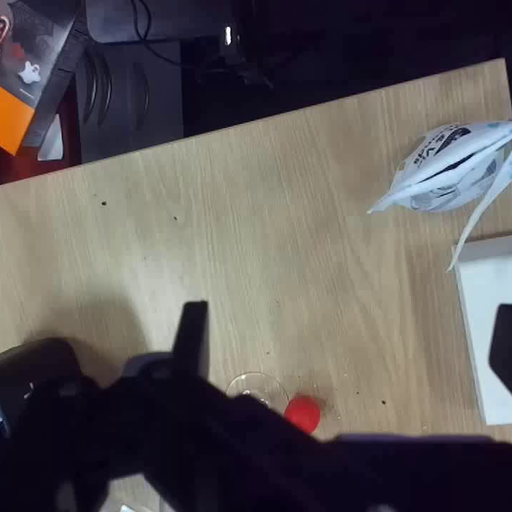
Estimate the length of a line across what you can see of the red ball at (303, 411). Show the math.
Physical size ≈ 4.1 cm
Edges: (290, 401), (318, 423)
Size in pixels = √((318 − 290)² + (423 − 401)²) = 36 px
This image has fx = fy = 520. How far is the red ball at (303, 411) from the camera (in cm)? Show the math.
Distance from the camera = focal length × physical size / size in pixels = 520 × 4.1 / 36 = 59.2 cm
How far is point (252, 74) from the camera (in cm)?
58.9
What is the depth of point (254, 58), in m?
0.548
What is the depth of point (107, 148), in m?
0.942
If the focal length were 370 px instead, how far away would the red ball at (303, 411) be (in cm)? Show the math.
Distance from the camera = focal length × physical size / size in pixels = 370 × 4.1 / 36 = 42.1 cm
